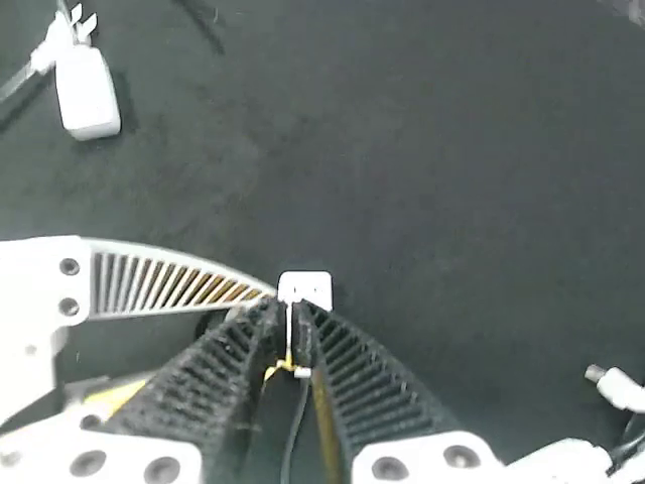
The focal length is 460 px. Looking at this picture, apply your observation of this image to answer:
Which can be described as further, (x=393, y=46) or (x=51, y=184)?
(x=393, y=46)

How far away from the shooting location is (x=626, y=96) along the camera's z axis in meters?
0.328

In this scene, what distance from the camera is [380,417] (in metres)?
0.084

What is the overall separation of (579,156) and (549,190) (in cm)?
3.5

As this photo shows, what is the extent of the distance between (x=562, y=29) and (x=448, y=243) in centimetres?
19.0

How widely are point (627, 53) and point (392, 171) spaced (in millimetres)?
205

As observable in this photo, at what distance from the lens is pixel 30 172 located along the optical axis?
0.935 ft

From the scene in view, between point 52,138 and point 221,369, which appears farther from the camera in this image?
point 52,138

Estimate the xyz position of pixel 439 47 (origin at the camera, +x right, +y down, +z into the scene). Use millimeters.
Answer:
(87, -133, 327)

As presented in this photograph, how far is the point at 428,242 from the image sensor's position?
292 millimetres

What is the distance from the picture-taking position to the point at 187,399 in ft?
0.286

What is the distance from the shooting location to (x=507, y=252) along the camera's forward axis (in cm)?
29.4

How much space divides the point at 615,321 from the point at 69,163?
1.169 feet

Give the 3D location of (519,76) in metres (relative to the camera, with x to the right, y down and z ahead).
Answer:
(0.143, -0.113, 0.326)

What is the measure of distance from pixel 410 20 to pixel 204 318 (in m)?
0.251

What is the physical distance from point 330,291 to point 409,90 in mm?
153

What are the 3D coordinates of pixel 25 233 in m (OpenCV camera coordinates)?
(-0.175, -0.001, 0.276)

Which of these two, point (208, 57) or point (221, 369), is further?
point (208, 57)

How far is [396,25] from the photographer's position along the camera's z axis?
1.078ft

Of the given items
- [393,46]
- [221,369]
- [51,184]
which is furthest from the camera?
[393,46]

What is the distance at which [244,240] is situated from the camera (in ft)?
0.931

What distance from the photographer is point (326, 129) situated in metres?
0.305

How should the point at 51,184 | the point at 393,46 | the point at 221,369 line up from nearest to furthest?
the point at 221,369 → the point at 51,184 → the point at 393,46
